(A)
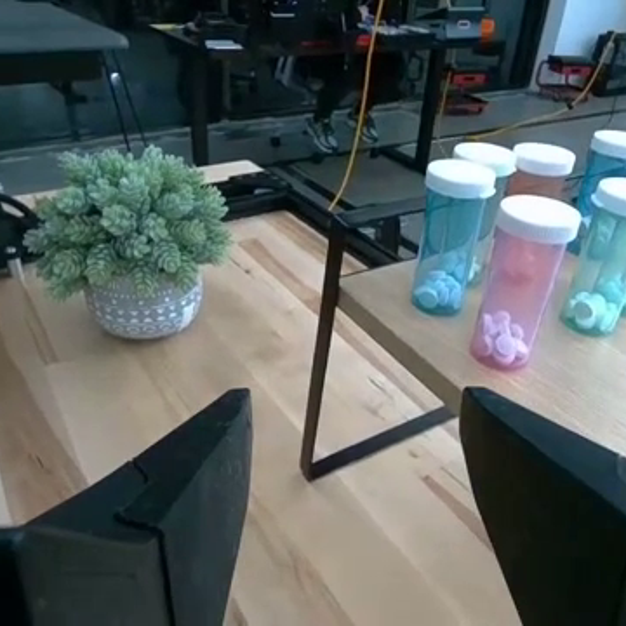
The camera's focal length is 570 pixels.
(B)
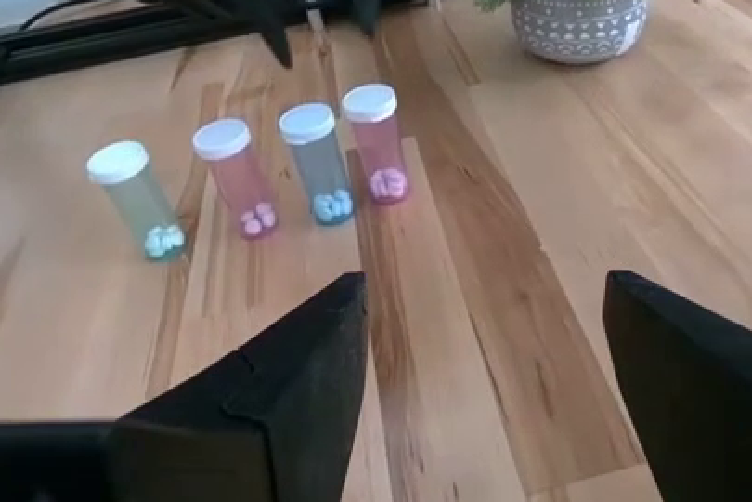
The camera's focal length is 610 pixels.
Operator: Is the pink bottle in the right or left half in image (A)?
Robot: right
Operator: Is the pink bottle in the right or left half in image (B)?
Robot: left
